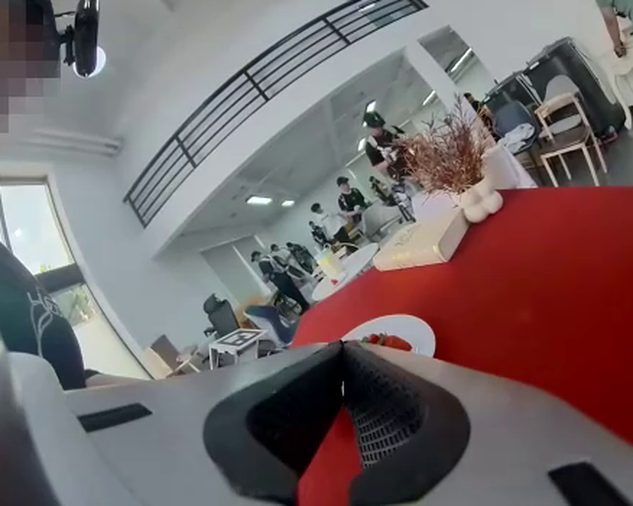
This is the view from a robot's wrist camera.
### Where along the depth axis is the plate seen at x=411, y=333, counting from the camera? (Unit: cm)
27.5 centimetres

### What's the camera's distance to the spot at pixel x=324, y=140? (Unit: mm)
4070 millimetres

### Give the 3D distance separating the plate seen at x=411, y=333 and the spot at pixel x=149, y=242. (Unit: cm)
427.6 centimetres

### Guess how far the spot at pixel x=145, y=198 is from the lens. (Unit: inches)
130.0 inches

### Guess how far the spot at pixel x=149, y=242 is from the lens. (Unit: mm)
3333 millimetres

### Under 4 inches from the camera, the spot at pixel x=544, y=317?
Nope

